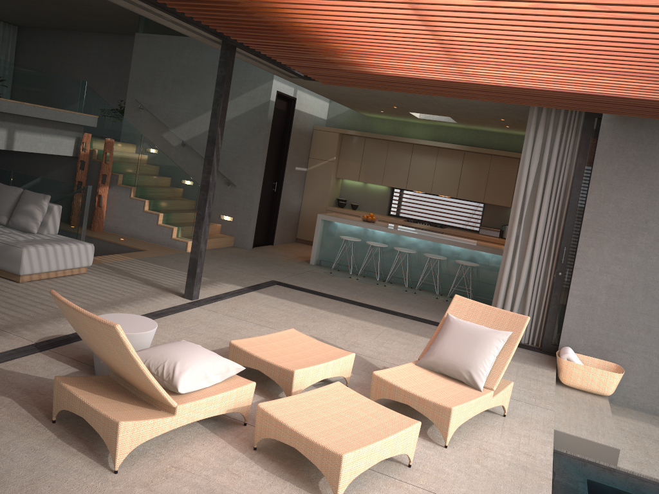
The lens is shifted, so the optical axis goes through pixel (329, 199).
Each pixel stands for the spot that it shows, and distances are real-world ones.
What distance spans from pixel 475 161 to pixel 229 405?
8.59 m

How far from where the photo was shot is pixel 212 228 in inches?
412

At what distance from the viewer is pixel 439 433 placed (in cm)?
412

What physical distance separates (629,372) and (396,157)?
650 centimetres

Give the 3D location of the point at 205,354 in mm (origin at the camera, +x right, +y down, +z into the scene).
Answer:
(-811, 1018, 3722)

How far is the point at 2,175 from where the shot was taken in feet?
26.4

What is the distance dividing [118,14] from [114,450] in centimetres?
1149

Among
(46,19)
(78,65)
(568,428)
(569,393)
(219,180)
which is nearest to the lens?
(568,428)

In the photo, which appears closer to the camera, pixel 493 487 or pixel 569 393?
pixel 493 487

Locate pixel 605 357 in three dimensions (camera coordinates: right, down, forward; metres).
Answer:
(3.05, 1.75, 6.29)

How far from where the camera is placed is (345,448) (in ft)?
10.1

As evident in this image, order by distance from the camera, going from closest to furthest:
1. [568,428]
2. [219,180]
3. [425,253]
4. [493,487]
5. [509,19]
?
[509,19] → [493,487] → [568,428] → [425,253] → [219,180]

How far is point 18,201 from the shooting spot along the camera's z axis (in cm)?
707

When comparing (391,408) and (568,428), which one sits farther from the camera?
(568,428)

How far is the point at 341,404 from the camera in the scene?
3.69 metres

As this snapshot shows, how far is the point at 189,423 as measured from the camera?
145 inches

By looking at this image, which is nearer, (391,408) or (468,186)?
(391,408)

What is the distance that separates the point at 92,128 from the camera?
33.5 ft

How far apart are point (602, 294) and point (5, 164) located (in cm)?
1046

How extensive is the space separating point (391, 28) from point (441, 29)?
0.35m

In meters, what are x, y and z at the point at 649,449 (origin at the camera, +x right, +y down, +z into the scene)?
(2.92, 2.29, 5.18)

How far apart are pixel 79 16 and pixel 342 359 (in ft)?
39.9

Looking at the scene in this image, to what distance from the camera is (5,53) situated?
16.2 m
